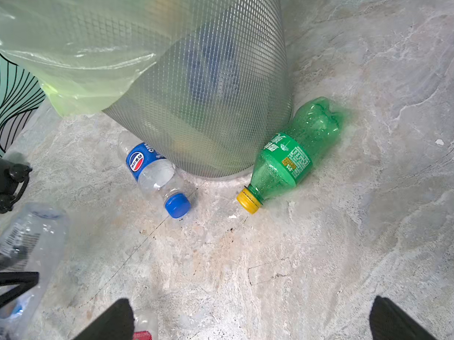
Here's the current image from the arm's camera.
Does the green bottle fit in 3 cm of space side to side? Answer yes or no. No.
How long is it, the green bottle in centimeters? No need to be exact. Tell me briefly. I'd say 16 cm.
